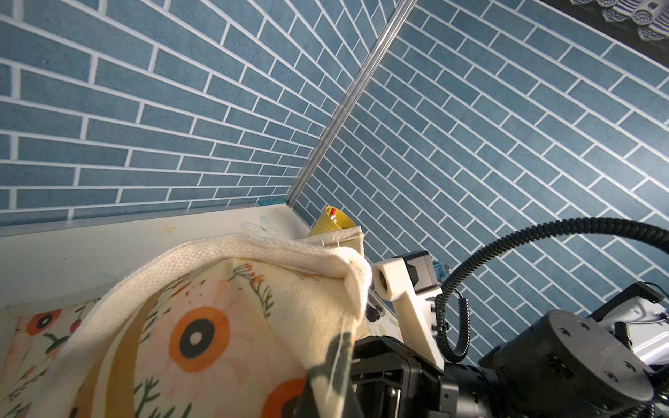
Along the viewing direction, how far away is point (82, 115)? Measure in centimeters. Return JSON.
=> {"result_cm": 31.9}
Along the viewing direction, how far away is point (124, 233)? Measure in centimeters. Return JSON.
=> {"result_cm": 42.2}
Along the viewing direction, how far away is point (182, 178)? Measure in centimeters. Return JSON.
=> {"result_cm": 51.3}
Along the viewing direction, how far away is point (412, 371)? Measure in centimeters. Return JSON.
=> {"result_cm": 17.2}
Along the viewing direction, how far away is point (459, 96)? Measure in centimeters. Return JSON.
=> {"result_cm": 66.9}
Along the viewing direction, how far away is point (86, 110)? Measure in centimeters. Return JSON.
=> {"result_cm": 31.9}
